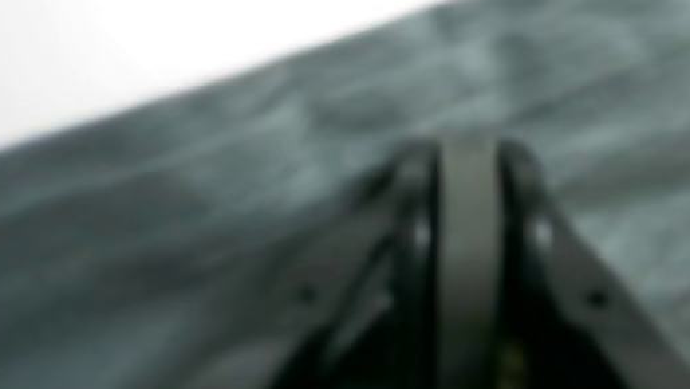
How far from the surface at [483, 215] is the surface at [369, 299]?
2.2 centimetres
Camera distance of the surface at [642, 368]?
7.0 centimetres
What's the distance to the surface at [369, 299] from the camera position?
9.0 centimetres
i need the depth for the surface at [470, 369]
9.8 centimetres
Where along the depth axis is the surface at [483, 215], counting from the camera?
10.0 centimetres
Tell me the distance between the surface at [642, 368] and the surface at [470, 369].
3.1 centimetres
